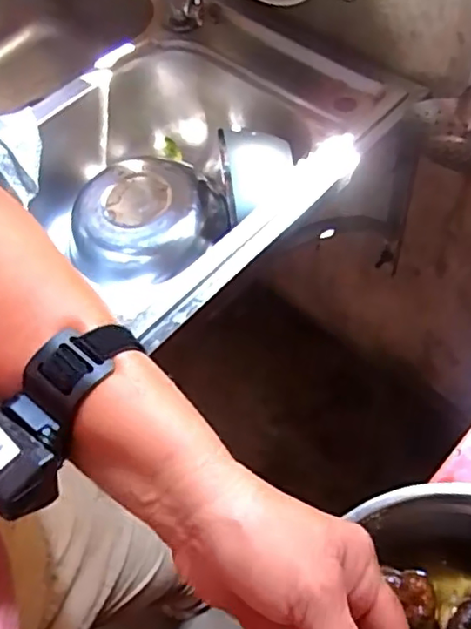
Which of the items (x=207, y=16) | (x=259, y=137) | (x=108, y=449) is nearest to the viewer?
(x=108, y=449)

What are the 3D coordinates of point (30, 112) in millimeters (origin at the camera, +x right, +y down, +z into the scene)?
(-244, -245, 741)

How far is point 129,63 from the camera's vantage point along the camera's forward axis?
805 millimetres

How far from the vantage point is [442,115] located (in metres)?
0.581

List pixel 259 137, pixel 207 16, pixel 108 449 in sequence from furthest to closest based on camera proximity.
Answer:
pixel 207 16 → pixel 259 137 → pixel 108 449

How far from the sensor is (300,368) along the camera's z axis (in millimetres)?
1406

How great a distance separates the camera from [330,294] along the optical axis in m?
1.233

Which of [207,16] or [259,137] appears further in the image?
[207,16]

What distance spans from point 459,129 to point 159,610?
924 millimetres

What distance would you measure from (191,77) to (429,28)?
1.060ft

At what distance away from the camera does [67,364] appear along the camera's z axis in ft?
1.018

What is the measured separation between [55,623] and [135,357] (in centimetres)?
31.6

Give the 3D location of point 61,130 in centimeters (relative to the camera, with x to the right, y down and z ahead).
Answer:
(-22.5, -24.5, 80.5)

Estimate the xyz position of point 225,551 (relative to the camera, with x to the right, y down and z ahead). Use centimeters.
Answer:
(-0.3, 10.7, 27.6)

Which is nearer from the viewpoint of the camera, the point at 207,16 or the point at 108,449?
the point at 108,449

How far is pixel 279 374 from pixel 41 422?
1137mm

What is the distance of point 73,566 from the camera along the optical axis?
54.6 centimetres

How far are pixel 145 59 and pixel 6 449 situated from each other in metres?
0.640

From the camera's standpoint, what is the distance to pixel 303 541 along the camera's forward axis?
0.275m

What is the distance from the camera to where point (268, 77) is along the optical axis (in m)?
0.727

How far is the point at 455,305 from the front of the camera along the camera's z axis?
35.17 inches

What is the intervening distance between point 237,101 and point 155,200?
0.596 feet
